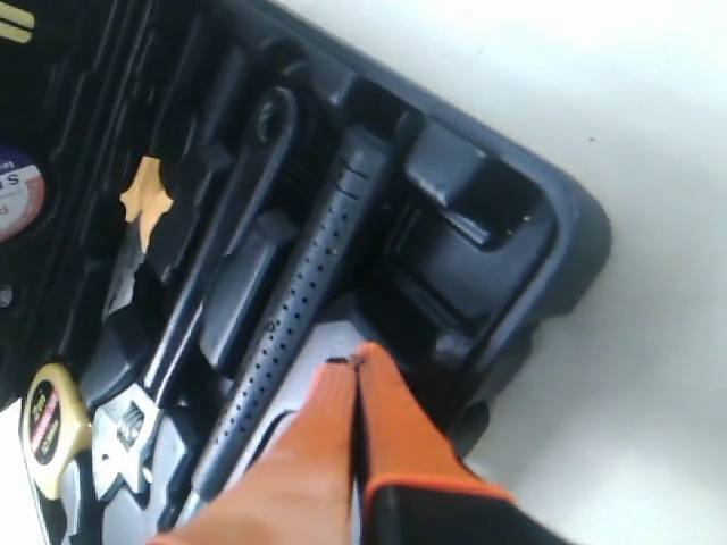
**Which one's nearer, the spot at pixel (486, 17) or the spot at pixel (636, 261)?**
the spot at pixel (636, 261)

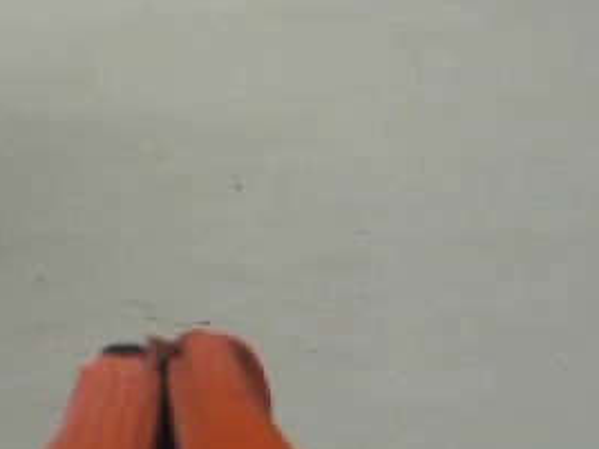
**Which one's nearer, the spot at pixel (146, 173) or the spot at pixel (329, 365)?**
the spot at pixel (329, 365)

